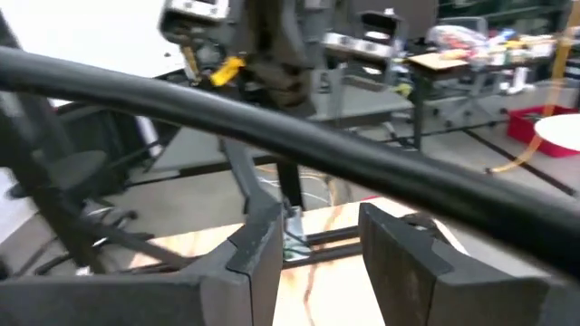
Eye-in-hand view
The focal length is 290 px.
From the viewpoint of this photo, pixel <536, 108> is 8.5 ft away.
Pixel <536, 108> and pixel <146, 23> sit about 11.7 ft from each other.
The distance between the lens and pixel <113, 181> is 8.6 ft.
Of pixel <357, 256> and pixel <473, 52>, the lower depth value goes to pixel <357, 256>.
